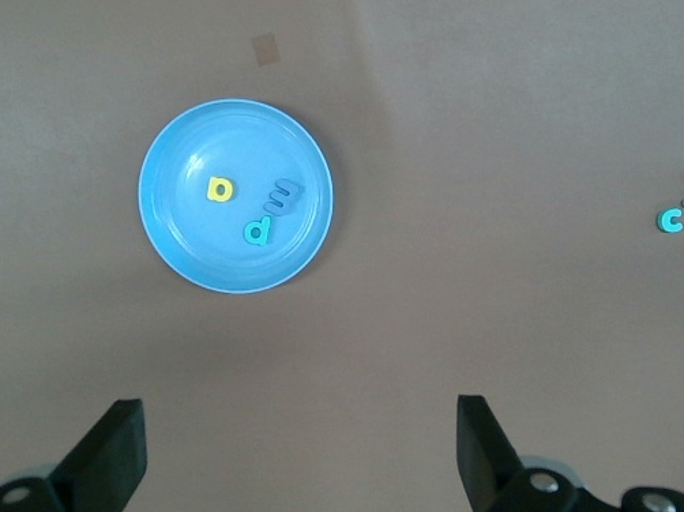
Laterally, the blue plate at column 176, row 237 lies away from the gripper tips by 0.159 m to the left.
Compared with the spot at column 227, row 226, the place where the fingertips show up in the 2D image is lower.
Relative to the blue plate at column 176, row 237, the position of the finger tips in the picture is lower.
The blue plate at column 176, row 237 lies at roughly 0.554 m from the camera.
